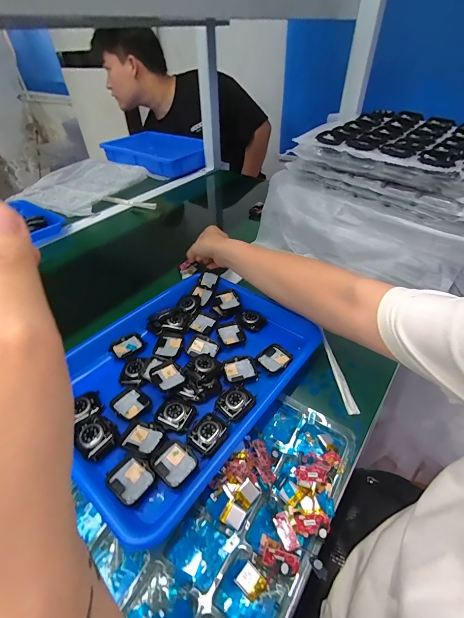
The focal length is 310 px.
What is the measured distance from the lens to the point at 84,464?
30.0 centimetres

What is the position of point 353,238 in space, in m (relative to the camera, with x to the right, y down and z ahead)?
(0.193, -0.112, 0.484)

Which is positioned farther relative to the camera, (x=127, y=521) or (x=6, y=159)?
(x=6, y=159)

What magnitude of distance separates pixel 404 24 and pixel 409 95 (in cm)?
19.2

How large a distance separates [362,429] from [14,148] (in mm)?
2851

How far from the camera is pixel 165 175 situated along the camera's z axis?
3.044ft

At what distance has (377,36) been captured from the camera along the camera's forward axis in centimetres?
50.6

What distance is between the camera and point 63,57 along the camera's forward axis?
139.1 centimetres

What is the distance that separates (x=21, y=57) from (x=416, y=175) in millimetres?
2347

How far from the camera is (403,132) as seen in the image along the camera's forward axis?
494 millimetres

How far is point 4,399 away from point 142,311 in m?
0.376

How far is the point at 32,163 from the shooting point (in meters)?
2.316

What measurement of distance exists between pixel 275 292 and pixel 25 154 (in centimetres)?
267.7

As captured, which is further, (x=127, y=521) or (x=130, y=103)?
(x=130, y=103)

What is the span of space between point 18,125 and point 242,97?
204.8 centimetres

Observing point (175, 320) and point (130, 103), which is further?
point (130, 103)

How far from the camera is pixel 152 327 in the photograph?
448 millimetres

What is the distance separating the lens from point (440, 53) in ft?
1.473

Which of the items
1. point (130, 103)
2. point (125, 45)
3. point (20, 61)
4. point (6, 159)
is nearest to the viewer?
point (125, 45)

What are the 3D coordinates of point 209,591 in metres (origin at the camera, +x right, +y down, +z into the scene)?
(-0.019, 0.232, 0.250)

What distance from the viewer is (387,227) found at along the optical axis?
45.4cm

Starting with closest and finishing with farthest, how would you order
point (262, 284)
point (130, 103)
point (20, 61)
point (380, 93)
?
point (262, 284), point (380, 93), point (130, 103), point (20, 61)

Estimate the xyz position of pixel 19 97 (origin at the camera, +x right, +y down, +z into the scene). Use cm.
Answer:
(-141.0, -140.3, 202.4)
